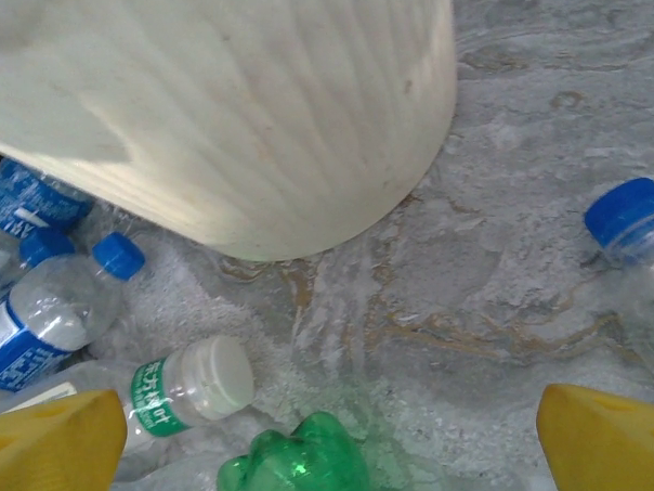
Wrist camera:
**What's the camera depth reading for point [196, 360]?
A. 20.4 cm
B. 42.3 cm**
A

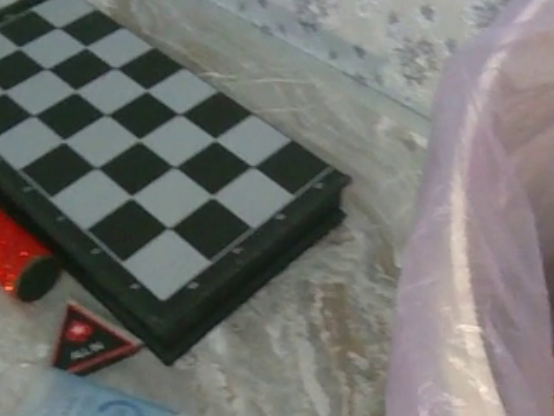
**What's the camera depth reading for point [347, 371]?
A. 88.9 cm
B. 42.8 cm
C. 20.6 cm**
B

